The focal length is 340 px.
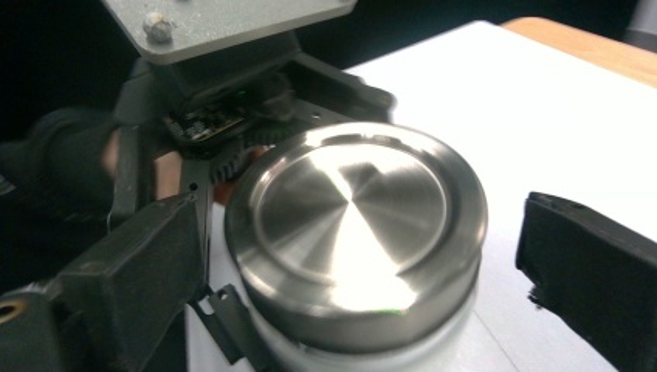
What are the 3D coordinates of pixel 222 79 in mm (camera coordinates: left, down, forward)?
(30, -30, 96)

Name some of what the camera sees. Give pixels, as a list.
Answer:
- brushed-metal screw lid (357, 225)

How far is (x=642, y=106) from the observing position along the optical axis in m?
0.335

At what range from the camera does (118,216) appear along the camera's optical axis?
4.11 inches

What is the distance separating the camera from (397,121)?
1.295 feet

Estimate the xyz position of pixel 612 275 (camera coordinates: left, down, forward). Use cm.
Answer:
(-5.5, 1.7, 6.4)

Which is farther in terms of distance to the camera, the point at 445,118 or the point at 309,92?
the point at 445,118

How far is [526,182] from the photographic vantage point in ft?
0.976

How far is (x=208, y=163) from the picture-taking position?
0.397ft

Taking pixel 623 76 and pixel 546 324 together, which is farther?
pixel 623 76

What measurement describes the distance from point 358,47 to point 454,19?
0.707 feet

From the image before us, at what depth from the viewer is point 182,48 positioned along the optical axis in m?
0.073

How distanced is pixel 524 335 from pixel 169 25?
248mm

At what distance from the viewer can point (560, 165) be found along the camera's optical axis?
0.304 meters

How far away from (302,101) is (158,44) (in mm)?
68

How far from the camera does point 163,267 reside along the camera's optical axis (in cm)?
7.1

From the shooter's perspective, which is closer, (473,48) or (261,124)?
(261,124)

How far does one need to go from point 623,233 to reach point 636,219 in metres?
0.254
